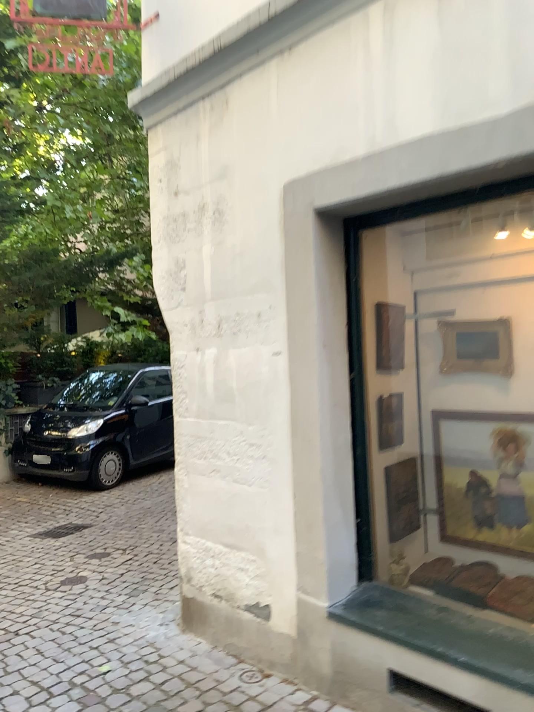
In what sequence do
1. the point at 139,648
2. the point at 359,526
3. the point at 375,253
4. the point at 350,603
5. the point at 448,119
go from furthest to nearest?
the point at 139,648, the point at 375,253, the point at 359,526, the point at 350,603, the point at 448,119

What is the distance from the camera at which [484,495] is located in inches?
99.1

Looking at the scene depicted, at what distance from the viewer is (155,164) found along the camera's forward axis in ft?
10.8

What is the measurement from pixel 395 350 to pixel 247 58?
154cm

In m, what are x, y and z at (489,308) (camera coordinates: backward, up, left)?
(-2.78, 0.18, -1.05)

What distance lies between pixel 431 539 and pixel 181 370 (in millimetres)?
1525

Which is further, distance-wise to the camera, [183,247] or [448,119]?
[183,247]

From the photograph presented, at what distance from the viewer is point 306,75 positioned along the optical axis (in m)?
2.48

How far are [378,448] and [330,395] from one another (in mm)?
440

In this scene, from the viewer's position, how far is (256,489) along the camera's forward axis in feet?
8.96

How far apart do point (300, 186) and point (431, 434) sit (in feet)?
4.29

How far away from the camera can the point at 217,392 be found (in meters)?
2.94

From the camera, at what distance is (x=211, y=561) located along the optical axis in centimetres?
302

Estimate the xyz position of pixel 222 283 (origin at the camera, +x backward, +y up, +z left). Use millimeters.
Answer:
(-2906, 315, 212)

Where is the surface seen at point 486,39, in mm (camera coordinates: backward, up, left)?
(-1888, 982, -702)

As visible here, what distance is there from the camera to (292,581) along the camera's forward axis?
2561 mm

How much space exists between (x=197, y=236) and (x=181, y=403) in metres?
0.87

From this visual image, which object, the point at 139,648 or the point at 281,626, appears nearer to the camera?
the point at 281,626

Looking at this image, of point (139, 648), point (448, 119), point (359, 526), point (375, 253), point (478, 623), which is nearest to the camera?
point (448, 119)

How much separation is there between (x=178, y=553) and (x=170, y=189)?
6.50 feet

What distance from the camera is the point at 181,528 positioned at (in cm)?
321

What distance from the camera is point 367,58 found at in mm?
2240
